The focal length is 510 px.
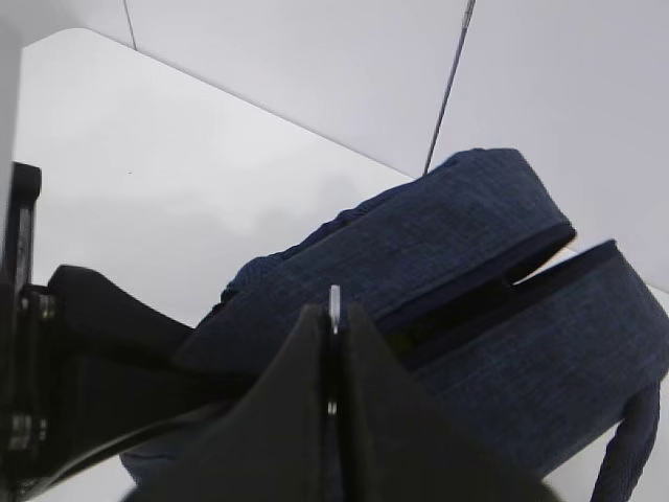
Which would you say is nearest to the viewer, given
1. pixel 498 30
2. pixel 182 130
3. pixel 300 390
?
pixel 300 390

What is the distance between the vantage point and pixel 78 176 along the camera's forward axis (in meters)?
0.535

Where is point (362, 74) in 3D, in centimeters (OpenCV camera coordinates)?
(2.6, -16.1, 52.5)

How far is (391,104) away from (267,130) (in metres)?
0.160

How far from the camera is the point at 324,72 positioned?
552 millimetres

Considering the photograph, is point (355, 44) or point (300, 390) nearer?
point (300, 390)

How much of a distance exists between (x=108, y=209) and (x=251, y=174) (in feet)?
0.478

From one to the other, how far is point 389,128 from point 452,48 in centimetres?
11.6

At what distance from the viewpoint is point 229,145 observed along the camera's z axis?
584 millimetres

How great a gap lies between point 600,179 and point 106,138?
508 mm

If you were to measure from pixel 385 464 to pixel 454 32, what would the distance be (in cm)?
43.9

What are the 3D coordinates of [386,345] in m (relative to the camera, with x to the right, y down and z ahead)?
(0.009, 0.022, 0.098)

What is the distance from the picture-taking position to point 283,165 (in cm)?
56.5

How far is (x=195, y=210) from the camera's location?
51.0cm

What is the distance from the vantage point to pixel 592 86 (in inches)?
15.95

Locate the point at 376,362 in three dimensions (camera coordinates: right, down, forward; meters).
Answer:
(0.007, 0.023, 0.092)

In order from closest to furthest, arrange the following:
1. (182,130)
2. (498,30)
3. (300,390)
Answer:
(300,390)
(498,30)
(182,130)

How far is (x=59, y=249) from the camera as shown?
467mm

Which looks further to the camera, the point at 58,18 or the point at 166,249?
the point at 58,18

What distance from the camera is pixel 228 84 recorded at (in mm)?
655

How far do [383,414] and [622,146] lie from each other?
0.422 m

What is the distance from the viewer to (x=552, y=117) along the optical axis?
43.9 centimetres
